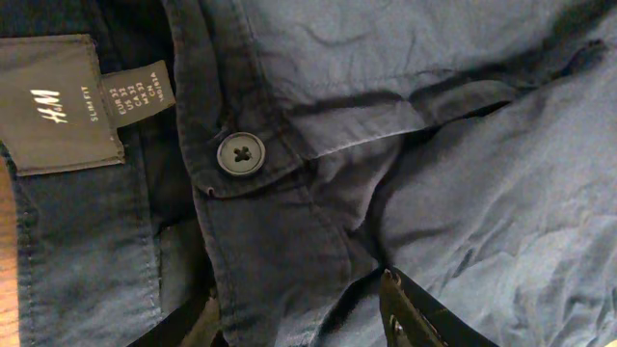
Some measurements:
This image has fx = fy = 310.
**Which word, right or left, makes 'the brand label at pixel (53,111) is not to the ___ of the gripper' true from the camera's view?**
right

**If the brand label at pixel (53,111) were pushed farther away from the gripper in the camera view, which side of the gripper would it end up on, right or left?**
left

